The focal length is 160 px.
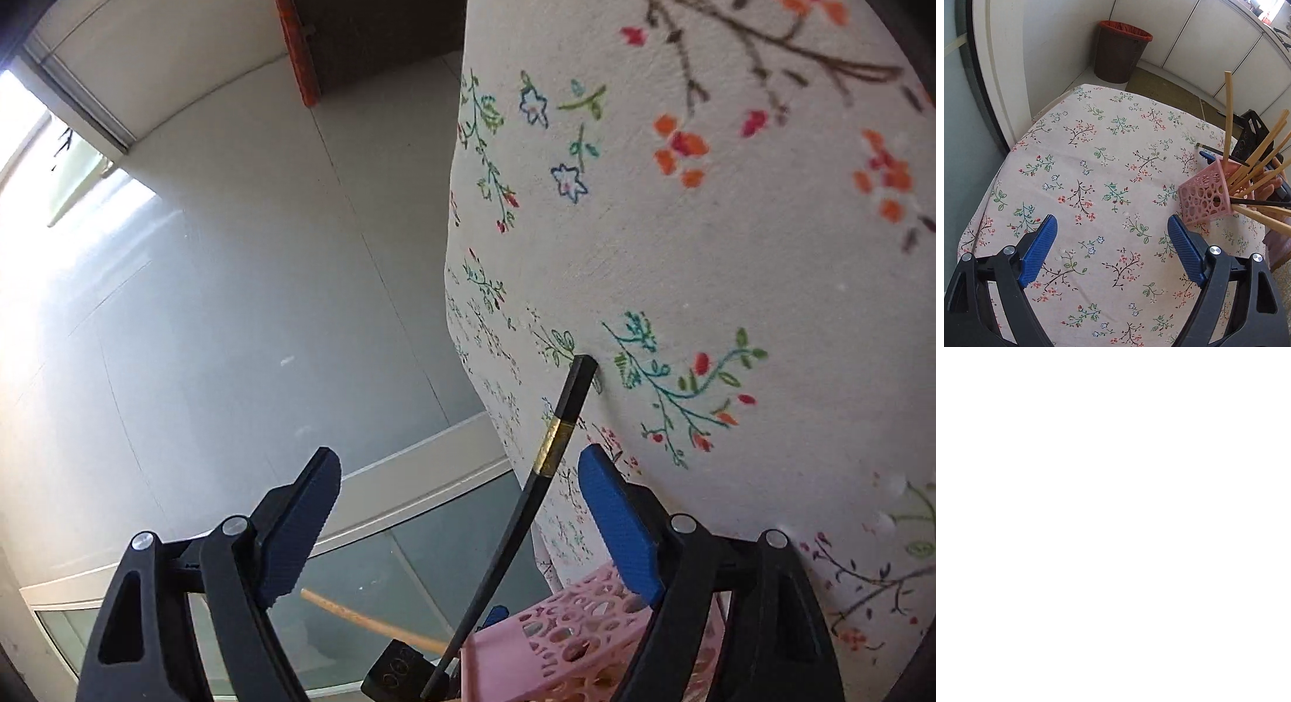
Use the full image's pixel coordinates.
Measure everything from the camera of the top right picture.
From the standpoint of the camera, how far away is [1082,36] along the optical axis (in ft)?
1.623

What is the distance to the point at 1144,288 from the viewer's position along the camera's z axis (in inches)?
7.36

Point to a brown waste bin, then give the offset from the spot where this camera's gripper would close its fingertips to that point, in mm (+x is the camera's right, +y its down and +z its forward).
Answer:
(1120,51), offset (20, -580, 455)

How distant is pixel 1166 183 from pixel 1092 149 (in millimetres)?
134

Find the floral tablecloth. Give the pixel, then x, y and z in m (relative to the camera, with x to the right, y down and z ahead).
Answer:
(1092,165), at (-0.038, -0.012, 0.247)

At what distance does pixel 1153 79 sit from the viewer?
0.881 metres

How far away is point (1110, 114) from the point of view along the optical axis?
0.298 m

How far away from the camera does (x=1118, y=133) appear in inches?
11.17

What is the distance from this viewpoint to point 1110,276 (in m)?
0.184

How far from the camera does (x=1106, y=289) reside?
175mm

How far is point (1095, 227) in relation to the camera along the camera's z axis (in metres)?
0.208

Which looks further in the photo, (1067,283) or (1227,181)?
(1227,181)

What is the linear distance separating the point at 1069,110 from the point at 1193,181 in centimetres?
24.6

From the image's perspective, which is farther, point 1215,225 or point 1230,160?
point 1215,225

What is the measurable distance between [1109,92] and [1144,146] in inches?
5.79

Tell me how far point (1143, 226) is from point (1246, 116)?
271 mm

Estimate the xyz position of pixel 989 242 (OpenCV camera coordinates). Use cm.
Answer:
(-16.6, 9.0, 15.3)

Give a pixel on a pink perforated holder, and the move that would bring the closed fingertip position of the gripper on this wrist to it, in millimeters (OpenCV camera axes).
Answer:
(1207, 193), offset (123, -9, 66)

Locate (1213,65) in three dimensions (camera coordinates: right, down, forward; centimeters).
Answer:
(58.1, -64.3, 70.0)
